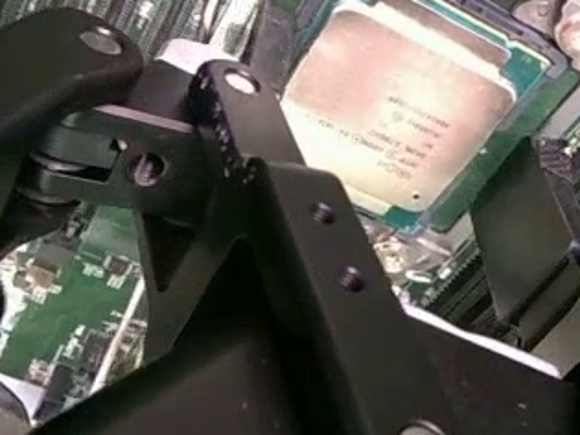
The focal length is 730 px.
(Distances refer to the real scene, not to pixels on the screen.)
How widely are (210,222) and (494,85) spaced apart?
0.070 m

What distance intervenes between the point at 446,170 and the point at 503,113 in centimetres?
1.8

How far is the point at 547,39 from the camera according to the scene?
0.449ft

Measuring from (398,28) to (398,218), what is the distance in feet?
0.159

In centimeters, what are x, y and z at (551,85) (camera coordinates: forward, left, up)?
(14.5, -5.4, 2.7)

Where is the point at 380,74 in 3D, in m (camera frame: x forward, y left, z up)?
(0.141, -0.018, 0.028)

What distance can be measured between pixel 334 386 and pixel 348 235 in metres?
0.023

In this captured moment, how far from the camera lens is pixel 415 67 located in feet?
0.455

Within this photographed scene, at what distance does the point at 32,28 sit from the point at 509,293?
0.093m

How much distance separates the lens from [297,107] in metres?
0.148

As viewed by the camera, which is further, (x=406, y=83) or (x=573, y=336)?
(x=406, y=83)

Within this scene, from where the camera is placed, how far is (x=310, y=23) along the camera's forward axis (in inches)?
5.43

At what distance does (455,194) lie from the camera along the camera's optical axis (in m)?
0.166

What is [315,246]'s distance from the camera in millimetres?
82

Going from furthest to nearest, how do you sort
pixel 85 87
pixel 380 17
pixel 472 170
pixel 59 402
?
pixel 59 402
pixel 472 170
pixel 380 17
pixel 85 87

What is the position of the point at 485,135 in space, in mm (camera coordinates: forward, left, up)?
(148, -41, 17)

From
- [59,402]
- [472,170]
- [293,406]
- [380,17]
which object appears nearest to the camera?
[293,406]

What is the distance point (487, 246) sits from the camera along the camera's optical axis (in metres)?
0.151

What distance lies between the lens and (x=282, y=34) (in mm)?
139

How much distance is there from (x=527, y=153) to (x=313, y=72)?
4.8cm

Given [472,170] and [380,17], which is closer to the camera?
[380,17]

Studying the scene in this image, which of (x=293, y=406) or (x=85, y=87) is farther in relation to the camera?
(x=85, y=87)

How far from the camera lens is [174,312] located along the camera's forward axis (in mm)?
105
